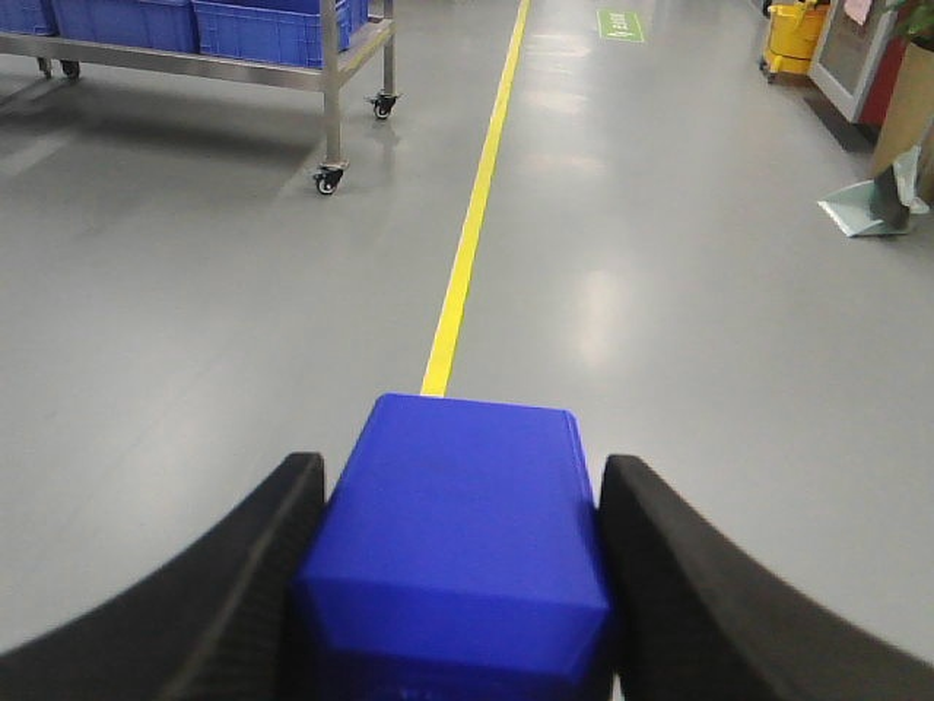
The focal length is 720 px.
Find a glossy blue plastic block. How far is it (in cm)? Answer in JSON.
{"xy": [448, 583], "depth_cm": 9.7}
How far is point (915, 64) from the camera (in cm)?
251.5
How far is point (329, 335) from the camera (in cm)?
178.5
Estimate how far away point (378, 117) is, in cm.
296.2
